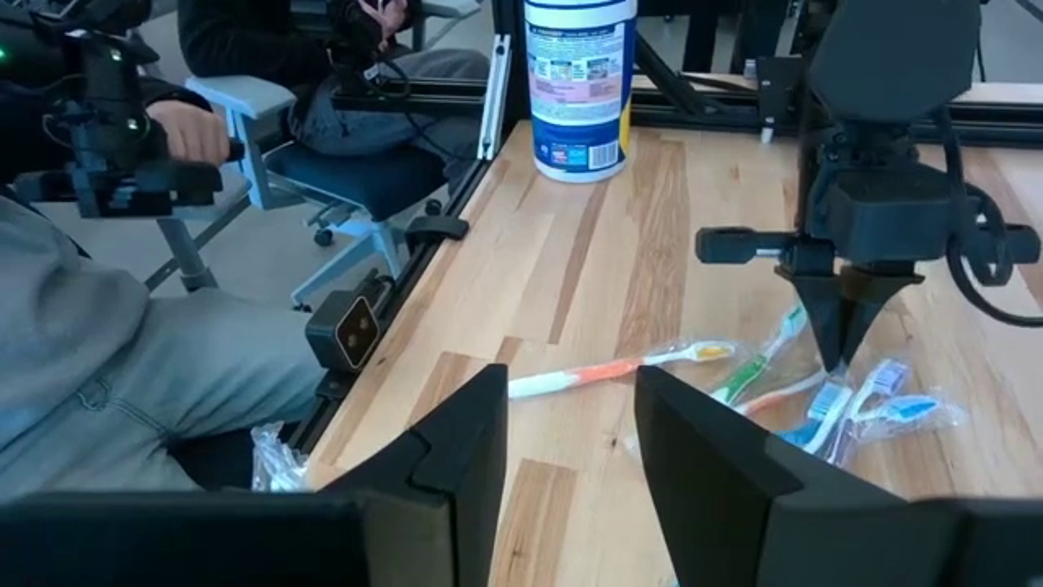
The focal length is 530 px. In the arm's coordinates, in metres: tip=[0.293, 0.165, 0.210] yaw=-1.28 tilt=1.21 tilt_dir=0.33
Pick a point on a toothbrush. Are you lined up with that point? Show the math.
Toothbrush: at (704, 351)
Spot straight below the gripper: below the picture
Error right in the picture ≈ 0.109 m
Error up in the picture ≈ 0.203 m
Picture right, in the arm's axes = (cos(yaw), sin(yaw)) = (cos(-1.28), sin(-1.28)) = (0.287, -0.958)
Picture up, in the arm's axes = (-sin(yaw), cos(yaw)) = (0.958, 0.287)
Move = error right × picture right + error up × picture up = 0.109 × (0.287, -0.958) + 0.203 × (0.958, 0.287) = (0.226, -0.046) m
Target = tip + move = (0.293, 0.165) + (0.226, -0.046) = (0.519, 0.119) m
Length of the move = √(0.226² + (-0.046)²) = 0.231 m
Lined up (within 0.02 m)? 0.231 ≥ 0.02, so no
